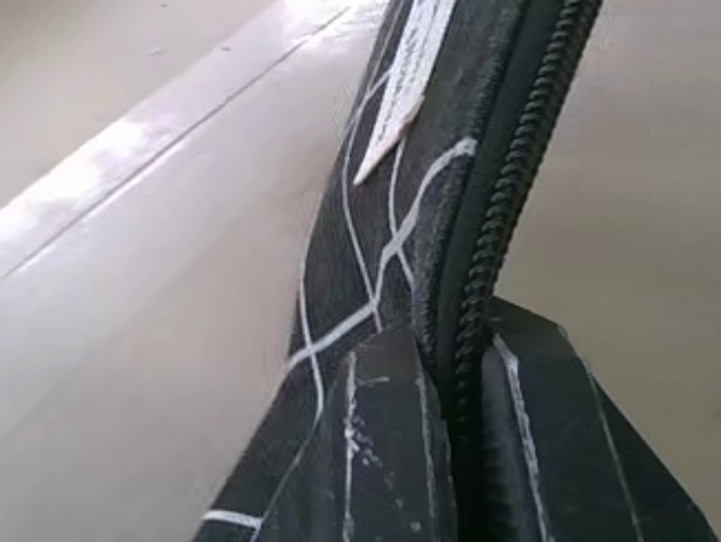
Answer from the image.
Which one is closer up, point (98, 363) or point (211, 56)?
point (98, 363)

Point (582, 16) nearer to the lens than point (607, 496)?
No.

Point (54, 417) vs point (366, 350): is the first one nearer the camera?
No.

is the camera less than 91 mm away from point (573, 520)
Yes.

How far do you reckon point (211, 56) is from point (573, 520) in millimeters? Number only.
224

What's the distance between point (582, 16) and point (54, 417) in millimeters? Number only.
147

